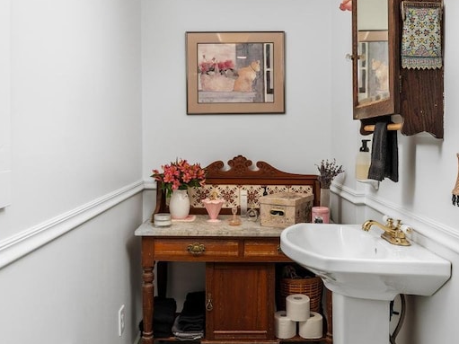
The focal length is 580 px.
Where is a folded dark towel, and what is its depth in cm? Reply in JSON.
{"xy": [383, 153], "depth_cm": 188.9}
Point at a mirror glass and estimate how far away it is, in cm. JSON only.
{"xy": [372, 31], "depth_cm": 198.6}
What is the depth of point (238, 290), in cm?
256.6
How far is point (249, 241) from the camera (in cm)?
253.3
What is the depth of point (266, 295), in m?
2.562
